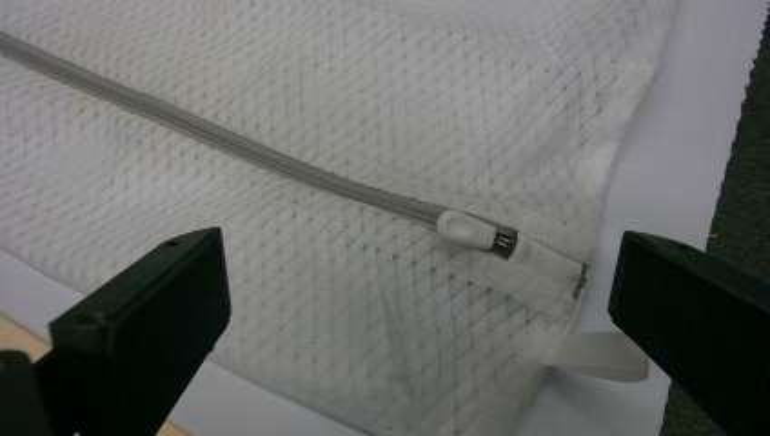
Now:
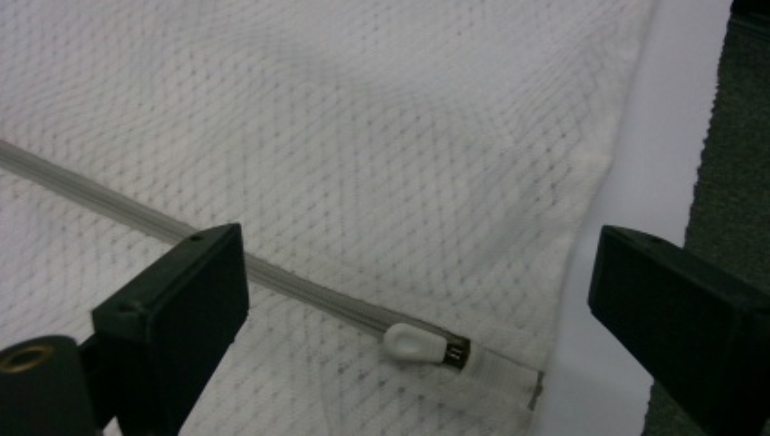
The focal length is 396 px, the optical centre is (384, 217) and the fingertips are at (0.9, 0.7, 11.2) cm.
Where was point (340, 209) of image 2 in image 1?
[391, 123]
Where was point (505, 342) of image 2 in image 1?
[551, 234]
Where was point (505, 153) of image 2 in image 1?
[550, 68]
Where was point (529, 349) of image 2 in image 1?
[574, 242]
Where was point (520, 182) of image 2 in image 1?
[565, 92]
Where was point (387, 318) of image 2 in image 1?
[437, 212]
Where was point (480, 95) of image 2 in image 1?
[524, 21]
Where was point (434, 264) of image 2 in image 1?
[481, 169]
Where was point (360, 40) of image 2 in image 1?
out of view
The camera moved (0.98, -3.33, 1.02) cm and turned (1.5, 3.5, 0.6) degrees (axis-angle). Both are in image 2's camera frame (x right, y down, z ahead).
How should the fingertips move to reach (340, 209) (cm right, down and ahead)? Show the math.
Same point in image 1: (391, 123)
Lens distortion: small
Without the rotation = (391, 123) rotated by (-1.5, -3.5, -0.6) degrees = (366, 134)
Shift in y = 134 − 209 = -75 px
Pixels from centre = 134 − 217 = -83 px
Depth = (focal length × move down − pixels from centre × move ahead) ÷ shift = (396 × (-3.33) − (-83) × 1.02) ÷ (-75) = (-1318.68 − (-84.66)) ÷ (-75) = -1234.02 ÷ (-75) = 16.5 cm
Right of the camera = (x − centre x) × depth ÷ focal length = (340 − 384) × 16.5 ÷ 396 = -1.8 cm
Down from the camera = (y − centre y) × depth ÷ focal length = (209 − 217) × 16.5 ÷ 396 = -0.3 cm
From the fingertips = (right, down, depth) − fingertips = (-1.8, -0.3, 16.5) − (0.9, 0.7, 11.2) = (-2.7, -1.0, 5.3) cm
If I closed now, would that point be between the fingertips? no
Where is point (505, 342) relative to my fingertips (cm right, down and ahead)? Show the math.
Same point in image 1: (551, 234)
Lens distortion: small
Without the rotation = (551, 234) rotated by (-1.5, -3.5, -0.6) degrees = (524, 242)
Shift in y = 242 − 342 = -100 px
Pixels from centre = 242 − 217 = 25 px
Depth = (focal length × move down − pixels from centre × move ahead) ÷ shift = (396 × (-3.33) − 25 × 1.02) ÷ (-100) = (-1318.68 − 25.5) ÷ (-100) = -1344.18 ÷ (-100) = 13.4 cm
Right of the camera = (x − centre x) × depth ÷ focal length = (505 − 384) × 13.4 ÷ 396 = 4.1 cm
Down from the camera = (y − centre y) × depth ÷ focal length = (342 − 217) × 13.4 ÷ 396 = 4.2 cm
From the fingertips = (right, down, depth) − fingertips = (4.1, 4.2, 13.4) − (0.9, 0.7, 11.2) = (3.2, 3.5, 2.2) cm
If I closed now, would that point be between the fingertips? no
